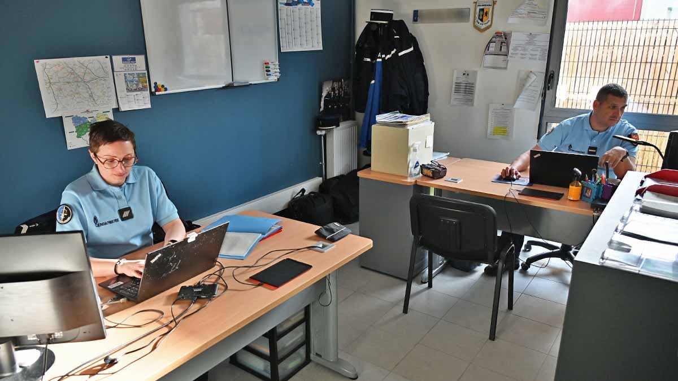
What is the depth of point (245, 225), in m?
2.426
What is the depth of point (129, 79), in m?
3.227
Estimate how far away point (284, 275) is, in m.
1.948
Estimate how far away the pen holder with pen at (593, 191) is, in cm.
271.5
